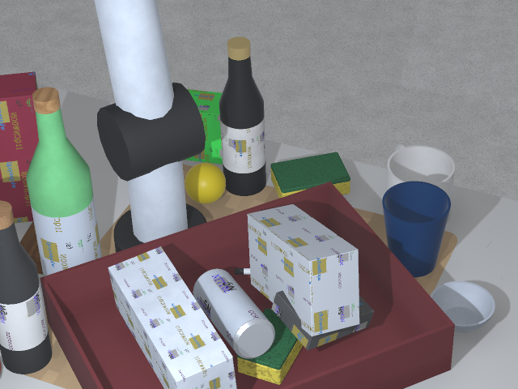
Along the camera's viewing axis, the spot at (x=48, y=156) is one hundred fifty-one centimetres out.
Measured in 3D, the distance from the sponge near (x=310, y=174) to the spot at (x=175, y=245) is twenty-five centimetres.
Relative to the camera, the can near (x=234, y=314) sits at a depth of one hundred fifty-one centimetres.
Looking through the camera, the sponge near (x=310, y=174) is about one hundred seventy-nine centimetres away.
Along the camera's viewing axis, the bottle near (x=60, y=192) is one hundred fifty-two centimetres out.
